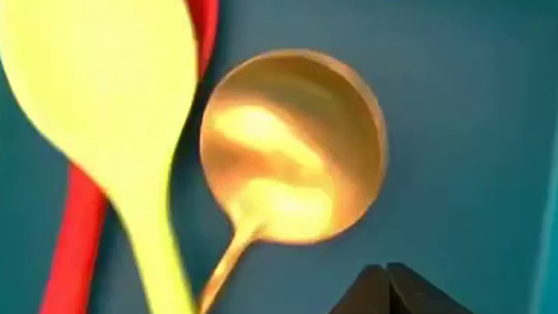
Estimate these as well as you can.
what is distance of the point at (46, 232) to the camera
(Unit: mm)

The camera is 149 mm from the point at (46, 232).

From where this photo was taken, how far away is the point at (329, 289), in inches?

Depth: 6 in.

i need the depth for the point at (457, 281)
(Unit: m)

The depth is 0.14 m.

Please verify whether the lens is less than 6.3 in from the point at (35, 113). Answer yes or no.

yes

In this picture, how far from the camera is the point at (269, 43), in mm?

Somewhere near 143 mm.

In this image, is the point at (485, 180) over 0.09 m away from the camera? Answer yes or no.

yes

